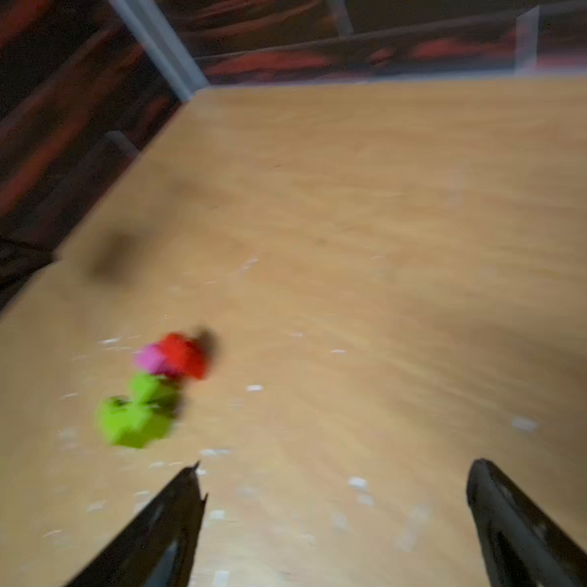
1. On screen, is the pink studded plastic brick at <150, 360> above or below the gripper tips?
Above
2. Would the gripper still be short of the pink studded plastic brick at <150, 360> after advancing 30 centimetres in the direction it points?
No
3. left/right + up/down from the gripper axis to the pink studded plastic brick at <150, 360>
Left by 16.8 centimetres, down by 10.6 centimetres
